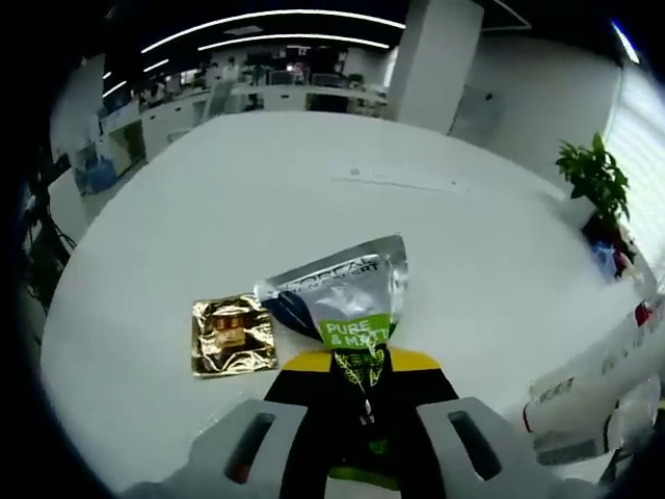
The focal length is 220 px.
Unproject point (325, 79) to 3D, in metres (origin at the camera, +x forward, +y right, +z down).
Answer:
(2.544, -0.428, -2.699)

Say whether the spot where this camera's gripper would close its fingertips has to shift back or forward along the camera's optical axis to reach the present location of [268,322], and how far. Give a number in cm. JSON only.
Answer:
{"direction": "forward", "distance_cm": 2.1}

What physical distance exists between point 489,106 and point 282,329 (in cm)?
318.7

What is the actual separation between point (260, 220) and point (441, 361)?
0.22 meters

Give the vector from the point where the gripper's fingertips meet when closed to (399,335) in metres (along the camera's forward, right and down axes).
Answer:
(0.032, 0.037, 0.009)

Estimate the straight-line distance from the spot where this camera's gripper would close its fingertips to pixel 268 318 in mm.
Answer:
64

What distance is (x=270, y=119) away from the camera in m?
0.57

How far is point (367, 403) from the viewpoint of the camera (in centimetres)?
8.1

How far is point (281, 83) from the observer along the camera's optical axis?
2623 millimetres

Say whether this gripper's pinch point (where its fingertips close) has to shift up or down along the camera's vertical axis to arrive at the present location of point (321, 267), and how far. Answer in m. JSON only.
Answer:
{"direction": "up", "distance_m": 0.044}

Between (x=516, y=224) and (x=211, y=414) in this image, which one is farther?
(x=516, y=224)

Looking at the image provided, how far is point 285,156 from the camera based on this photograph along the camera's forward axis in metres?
0.35

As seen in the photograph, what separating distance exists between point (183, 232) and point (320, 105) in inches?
116.22

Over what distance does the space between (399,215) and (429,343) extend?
0.16 meters

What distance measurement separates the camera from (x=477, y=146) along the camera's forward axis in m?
2.32

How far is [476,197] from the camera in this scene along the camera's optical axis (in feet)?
1.23

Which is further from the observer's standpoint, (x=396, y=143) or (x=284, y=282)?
(x=396, y=143)

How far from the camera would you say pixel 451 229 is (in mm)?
269

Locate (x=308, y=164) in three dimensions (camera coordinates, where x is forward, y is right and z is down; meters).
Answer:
(0.332, -0.074, -0.149)

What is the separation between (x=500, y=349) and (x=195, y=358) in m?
0.25

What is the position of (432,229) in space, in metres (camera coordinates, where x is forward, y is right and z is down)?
(0.261, 0.099, -0.034)

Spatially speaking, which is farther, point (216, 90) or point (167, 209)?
point (216, 90)

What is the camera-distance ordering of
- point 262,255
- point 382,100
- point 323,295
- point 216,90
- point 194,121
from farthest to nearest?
point 382,100 > point 194,121 > point 216,90 > point 262,255 > point 323,295

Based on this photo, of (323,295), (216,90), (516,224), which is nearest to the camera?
(323,295)

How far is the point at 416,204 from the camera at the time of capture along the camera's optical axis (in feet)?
0.97

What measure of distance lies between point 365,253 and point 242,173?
0.901ft

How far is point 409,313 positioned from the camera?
0.17 metres
